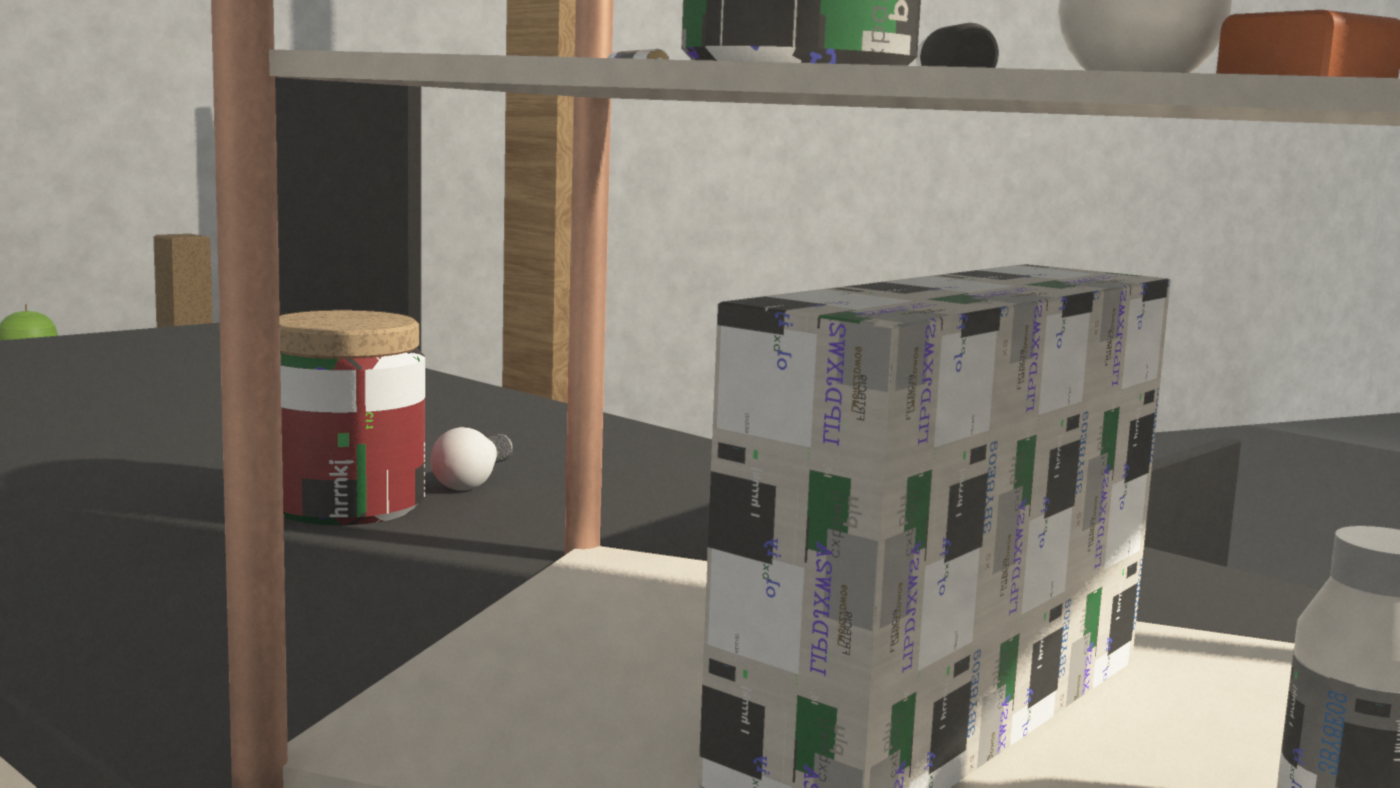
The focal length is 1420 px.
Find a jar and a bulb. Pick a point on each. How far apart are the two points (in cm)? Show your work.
Jar: pixel (351, 416), depth ~ 74.3 cm
Bulb: pixel (467, 457), depth ~ 81.8 cm
Difference across the image ~ 5.4 cm
Depth difference = 81.8 - 74.3 = 7.5 cm
Straight-line distance = sqrt(difference across the image**2 + depth difference**2) = sqrt(5.4**2 + 7.5**2) = 9.2 cm
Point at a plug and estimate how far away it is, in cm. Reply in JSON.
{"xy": [959, 47], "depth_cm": 50.6}
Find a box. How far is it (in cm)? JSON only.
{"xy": [922, 519], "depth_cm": 42.3}
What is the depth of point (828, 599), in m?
0.419
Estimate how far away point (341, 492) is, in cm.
74.9
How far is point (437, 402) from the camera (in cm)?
108.5
